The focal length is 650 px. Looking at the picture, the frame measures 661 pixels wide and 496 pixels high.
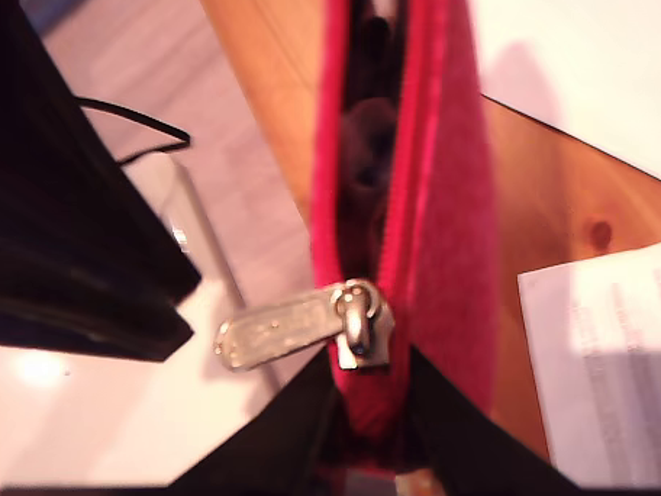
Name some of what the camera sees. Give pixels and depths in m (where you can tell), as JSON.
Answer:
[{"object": "zip bag", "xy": [444, 229]}, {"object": "zipper", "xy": [363, 322], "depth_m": 0.097}]

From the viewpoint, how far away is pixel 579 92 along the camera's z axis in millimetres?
384

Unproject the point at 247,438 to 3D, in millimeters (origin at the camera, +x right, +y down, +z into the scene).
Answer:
(-11, 26, 91)

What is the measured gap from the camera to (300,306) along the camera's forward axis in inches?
3.88

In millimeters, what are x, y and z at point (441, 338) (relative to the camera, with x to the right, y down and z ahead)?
(22, 18, 131)

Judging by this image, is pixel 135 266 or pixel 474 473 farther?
pixel 135 266

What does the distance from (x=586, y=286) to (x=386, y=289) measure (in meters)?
0.272

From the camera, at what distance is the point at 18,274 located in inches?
5.39

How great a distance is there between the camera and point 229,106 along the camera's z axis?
1.756m

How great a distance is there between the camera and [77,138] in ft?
0.463

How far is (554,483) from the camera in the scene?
0.257 ft

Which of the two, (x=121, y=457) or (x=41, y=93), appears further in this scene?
(x=121, y=457)

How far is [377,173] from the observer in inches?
4.61

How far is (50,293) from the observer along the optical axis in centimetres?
13.4

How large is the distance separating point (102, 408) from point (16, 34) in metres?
0.396

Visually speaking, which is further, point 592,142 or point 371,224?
point 592,142

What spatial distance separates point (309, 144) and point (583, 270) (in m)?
0.224

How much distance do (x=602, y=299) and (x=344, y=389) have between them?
274 mm
